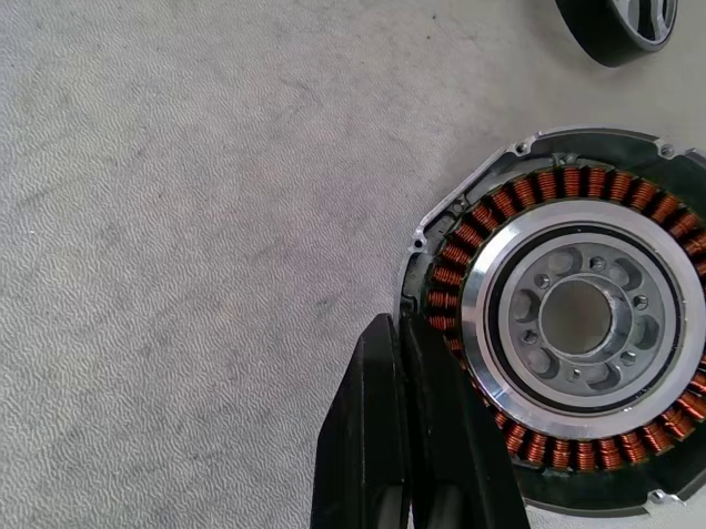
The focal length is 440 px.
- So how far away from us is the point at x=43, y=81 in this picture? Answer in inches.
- Roughly 4.0 inches.
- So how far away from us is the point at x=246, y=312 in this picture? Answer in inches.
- Roughly 4.4 inches.
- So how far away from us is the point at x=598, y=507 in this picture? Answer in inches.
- Roughly 3.7 inches.
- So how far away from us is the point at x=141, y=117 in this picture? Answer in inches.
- Roughly 4.3 inches.
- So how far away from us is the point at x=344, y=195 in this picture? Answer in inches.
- Roughly 4.8 inches.
